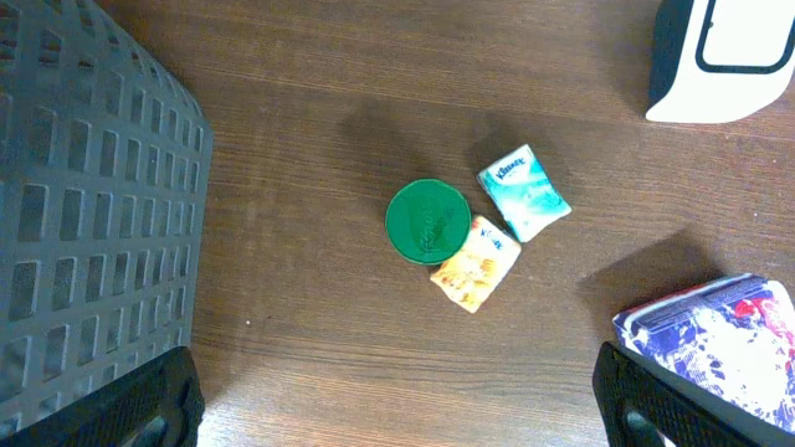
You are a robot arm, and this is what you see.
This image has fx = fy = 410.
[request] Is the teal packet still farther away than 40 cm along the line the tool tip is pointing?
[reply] no
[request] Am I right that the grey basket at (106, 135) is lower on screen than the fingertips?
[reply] no
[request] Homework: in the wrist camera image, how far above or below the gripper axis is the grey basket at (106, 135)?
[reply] up: 1.4 cm
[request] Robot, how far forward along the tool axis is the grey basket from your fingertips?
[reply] 16.7 cm
